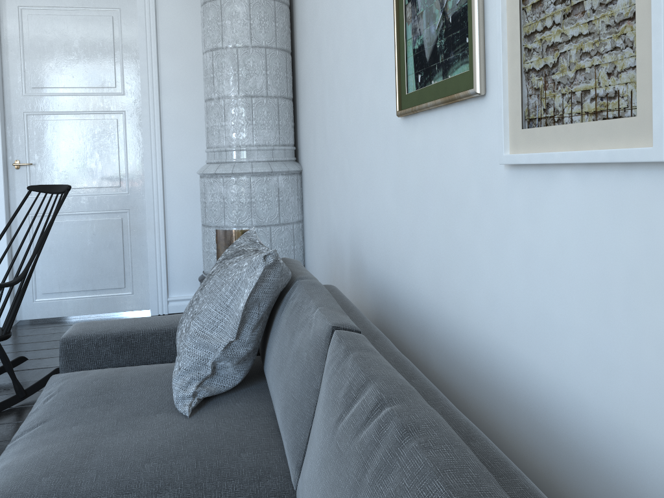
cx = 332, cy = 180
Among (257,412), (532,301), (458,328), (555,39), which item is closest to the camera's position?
(555,39)

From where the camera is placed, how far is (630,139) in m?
0.81

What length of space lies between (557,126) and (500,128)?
6.8 inches

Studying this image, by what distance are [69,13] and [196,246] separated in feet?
6.20

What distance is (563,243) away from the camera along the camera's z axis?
3.25 feet

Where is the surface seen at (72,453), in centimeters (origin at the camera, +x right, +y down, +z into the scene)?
(-64, 67, 140)

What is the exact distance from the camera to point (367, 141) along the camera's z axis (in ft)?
7.27

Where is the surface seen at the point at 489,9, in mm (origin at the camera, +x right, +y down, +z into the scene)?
(336, -366, 1219)

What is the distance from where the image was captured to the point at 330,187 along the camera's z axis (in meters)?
2.95

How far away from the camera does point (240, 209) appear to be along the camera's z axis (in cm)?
360

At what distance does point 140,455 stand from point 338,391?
646mm

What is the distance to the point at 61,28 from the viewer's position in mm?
4037

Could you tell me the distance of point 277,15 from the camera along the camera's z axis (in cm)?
371

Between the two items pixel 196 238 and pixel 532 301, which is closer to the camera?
pixel 532 301

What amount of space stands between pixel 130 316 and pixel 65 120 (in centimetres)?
148

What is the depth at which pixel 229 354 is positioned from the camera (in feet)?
5.46

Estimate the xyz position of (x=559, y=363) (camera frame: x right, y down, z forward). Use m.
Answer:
(0.41, 0.33, 1.02)

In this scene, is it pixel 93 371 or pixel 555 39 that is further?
pixel 93 371

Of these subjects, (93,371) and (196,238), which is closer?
(93,371)

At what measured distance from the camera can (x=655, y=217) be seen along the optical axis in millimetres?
783

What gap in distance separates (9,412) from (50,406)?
43.0 inches

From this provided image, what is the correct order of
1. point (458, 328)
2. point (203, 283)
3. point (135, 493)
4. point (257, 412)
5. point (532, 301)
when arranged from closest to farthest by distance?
point (532, 301) → point (135, 493) → point (458, 328) → point (257, 412) → point (203, 283)

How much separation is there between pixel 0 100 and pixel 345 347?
370cm
